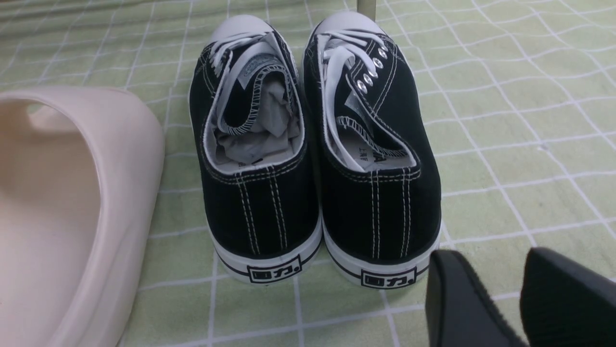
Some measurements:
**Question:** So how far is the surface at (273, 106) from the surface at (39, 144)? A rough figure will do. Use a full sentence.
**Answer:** The straight-line distance between the surface at (273, 106) and the surface at (39, 144) is 210 millimetres.

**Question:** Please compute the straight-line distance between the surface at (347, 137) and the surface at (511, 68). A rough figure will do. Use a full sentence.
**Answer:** The distance of the surface at (347, 137) from the surface at (511, 68) is about 249 millimetres.

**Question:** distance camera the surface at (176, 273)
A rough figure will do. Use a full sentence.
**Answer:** The distance from the camera to the surface at (176, 273) is 275 millimetres.

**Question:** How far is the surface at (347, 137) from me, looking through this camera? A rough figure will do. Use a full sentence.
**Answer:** The camera is separated from the surface at (347, 137) by 244 millimetres.

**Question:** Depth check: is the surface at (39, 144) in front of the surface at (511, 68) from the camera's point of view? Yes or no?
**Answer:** Yes

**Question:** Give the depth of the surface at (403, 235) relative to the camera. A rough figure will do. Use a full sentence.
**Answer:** The z-distance from the camera to the surface at (403, 235) is 224 millimetres.

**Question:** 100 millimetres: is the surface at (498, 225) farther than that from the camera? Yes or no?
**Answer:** Yes

